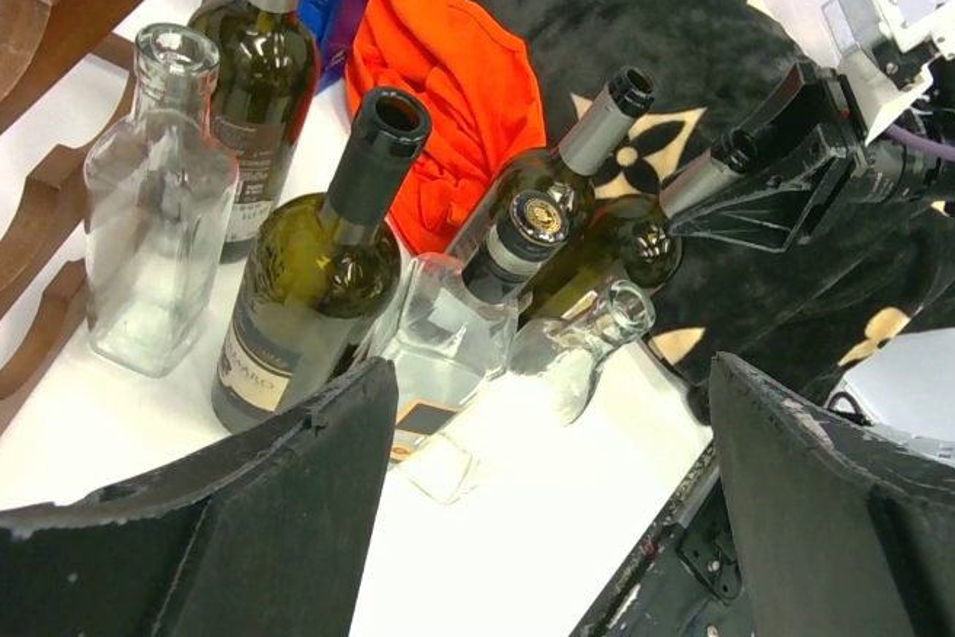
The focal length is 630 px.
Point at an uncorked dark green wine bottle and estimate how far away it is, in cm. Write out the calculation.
Position in the image: (628, 249)
Opposite edges: (608, 203), (676, 268)
Size in the image = sqrt((676 - 608)^2 + (268 - 203)^2) = 94 px
Actual size ≈ 5.8 cm
Depth = focal length * actual size / size in the image = 630 * 5.8 / 94 = 38.9 cm
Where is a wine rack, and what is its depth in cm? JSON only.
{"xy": [57, 3], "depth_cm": 23.0}
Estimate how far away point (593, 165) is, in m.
0.40
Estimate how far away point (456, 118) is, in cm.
61.6
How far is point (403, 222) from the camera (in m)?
0.59
